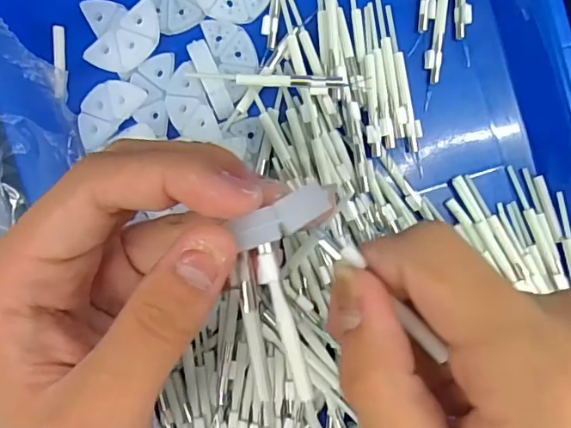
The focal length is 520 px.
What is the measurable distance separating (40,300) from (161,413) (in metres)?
0.129

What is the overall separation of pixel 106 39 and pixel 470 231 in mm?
192

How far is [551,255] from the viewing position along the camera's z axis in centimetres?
25.0

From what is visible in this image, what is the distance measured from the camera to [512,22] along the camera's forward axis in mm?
247

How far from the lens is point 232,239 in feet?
0.453

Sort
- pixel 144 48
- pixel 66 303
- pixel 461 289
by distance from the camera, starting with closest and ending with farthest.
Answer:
pixel 461 289
pixel 66 303
pixel 144 48

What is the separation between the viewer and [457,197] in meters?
0.252

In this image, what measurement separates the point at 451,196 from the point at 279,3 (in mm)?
124

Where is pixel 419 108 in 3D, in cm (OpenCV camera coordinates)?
(6.5, -5.1, 25.0)

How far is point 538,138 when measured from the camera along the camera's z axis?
9.84 inches

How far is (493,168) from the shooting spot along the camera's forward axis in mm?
252

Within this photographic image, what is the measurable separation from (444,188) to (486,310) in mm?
136

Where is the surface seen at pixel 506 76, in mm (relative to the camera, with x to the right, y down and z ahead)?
(108, -67, 252)

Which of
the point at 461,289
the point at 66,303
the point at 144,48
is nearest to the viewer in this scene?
the point at 461,289

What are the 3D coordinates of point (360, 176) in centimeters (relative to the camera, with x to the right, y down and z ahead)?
(3.5, -1.7, 24.1)

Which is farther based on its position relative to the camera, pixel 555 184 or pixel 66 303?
pixel 555 184

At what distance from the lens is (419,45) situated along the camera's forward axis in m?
0.249

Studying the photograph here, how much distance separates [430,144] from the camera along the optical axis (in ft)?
0.822

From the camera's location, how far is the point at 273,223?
0.455 feet

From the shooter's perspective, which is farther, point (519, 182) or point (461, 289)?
point (519, 182)

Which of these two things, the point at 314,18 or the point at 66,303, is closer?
the point at 66,303

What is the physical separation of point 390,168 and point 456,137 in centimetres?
3.6

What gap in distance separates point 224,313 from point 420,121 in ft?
0.431
